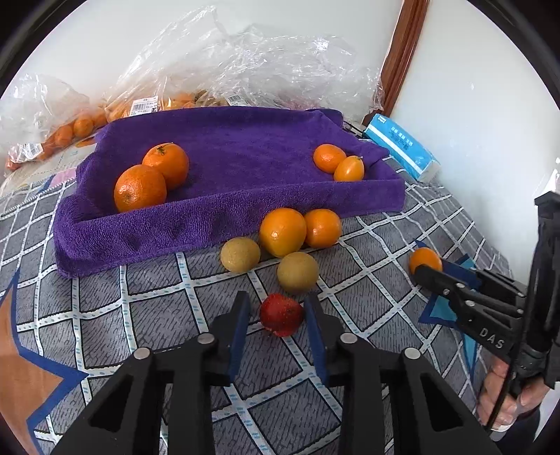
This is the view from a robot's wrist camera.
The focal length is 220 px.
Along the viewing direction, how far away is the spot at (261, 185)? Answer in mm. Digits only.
201
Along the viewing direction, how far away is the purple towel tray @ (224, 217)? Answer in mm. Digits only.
135
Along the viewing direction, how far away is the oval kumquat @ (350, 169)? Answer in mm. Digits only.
206
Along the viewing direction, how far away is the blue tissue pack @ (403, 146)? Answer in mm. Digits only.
324
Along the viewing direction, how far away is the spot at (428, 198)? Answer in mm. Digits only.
277
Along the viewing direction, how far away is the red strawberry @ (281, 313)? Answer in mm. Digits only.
107
